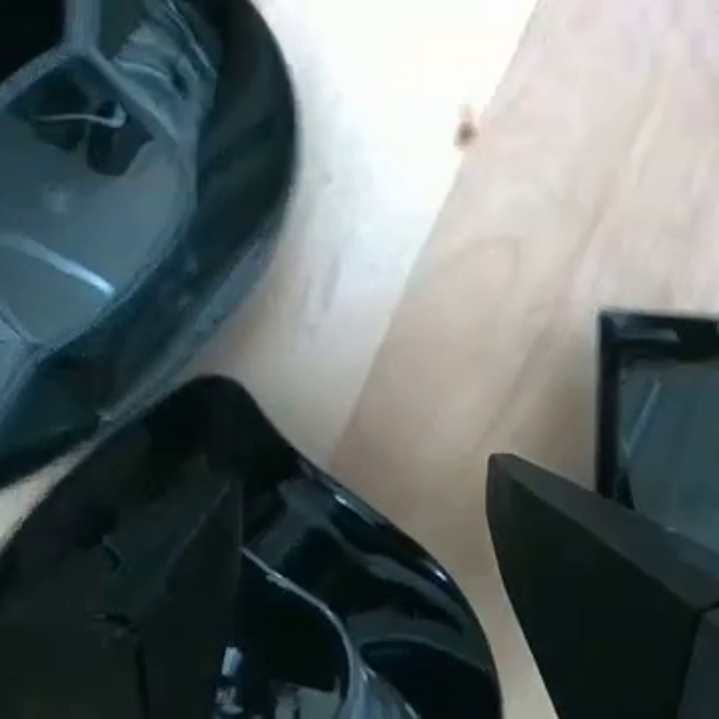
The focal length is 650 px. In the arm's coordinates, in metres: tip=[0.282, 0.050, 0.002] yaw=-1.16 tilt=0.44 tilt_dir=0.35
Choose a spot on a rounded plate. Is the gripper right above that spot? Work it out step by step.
Rounded plate: pixel (344, 602)
Spot straight below the gripper: (353, 475)
Offset right in the picture ≈ -0.003 m
Offset up in the picture ≈ -0.019 m
Picture right, in the arm's axes = (cos(yaw), sin(yaw)) = (cos(-1.16), sin(-1.16)) = (0.399, -0.917)
Picture up, in the arm's axes = (-sin(yaw), cos(yaw)) = (0.917, 0.399)
Move = offset right * picture right + offset up * picture up = -0.003 * (0.399, -0.917) + (-0.019) * (0.917, 0.399) = (-0.019, -0.005) m
Goal = tip + move = (0.282, 0.050) + (-0.019, -0.005) = (0.263, 0.045) m
Length of the move = sqrt((-0.019)^2 + (-0.005)^2) = 0.01965 m
Lined up (within 0.02 m)? 0.01965 < 0.02, so yes
